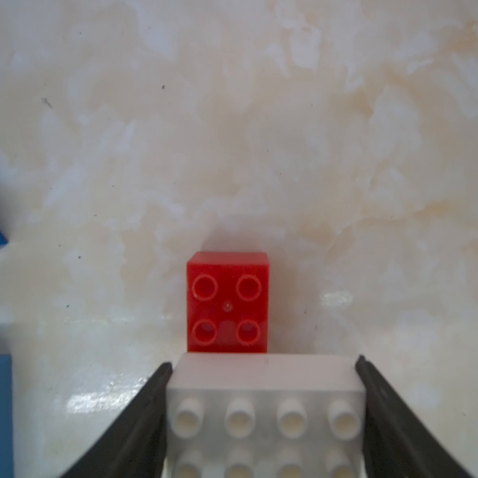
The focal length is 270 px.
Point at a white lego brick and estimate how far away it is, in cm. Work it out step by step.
Location: (266, 414)
Edges: (167, 415), (364, 415)
Size in the image = 364 − 167 = 197 px
Actual size ≈ 5.5 cm
Depth = focal length × actual size / size in the image = 270 × 5.5 / 197 = 7.5 cm
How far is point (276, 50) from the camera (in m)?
0.120
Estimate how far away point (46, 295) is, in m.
0.121
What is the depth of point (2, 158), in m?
0.117
